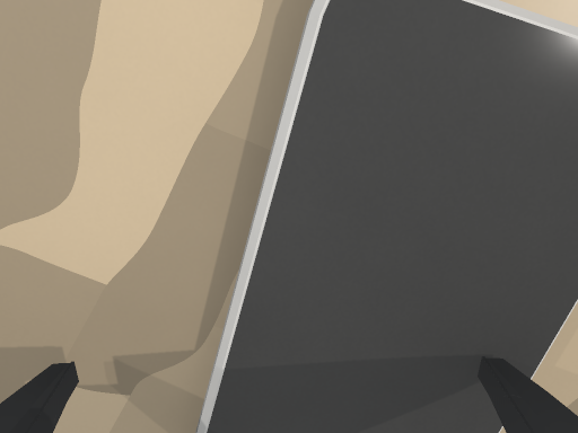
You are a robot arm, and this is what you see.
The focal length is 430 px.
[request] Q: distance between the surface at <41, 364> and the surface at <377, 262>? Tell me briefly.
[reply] Just about 7.9 centimeters.
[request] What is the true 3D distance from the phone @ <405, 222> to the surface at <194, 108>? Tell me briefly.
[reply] The distance is about 4.4 centimeters.
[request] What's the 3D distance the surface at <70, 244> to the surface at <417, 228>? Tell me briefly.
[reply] About 6.9 centimeters, straight-line.
